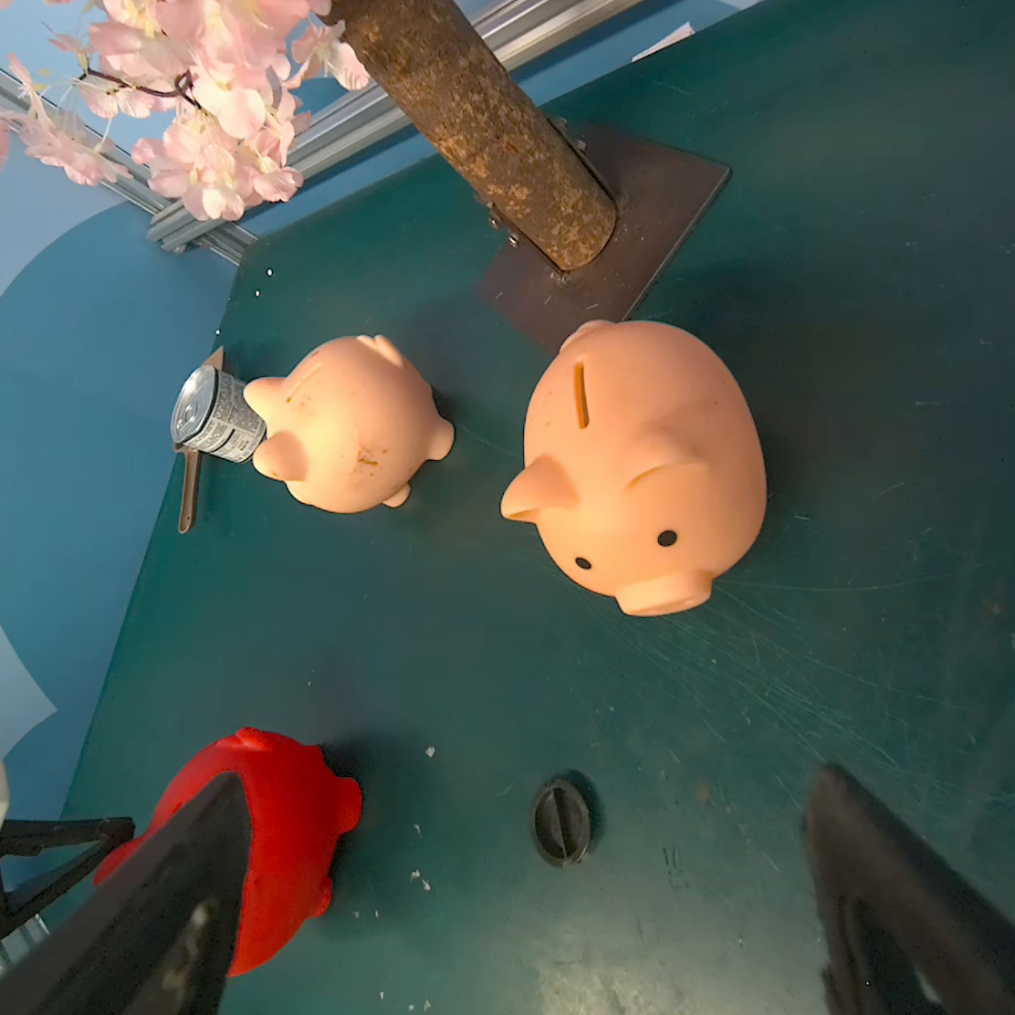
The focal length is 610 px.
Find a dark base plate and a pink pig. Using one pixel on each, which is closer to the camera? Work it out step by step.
Dark base plate: at (667, 184), depth ≈ 39.1 cm
Pink pig: at (643, 481), depth ≈ 22.5 cm
Comparison: 22.5 < 39.1
Closer to the camera: pink pig
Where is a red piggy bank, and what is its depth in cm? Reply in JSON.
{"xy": [302, 800], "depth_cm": 35.0}
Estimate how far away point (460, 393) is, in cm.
45.5
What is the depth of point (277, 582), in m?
0.523
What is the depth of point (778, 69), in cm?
37.1
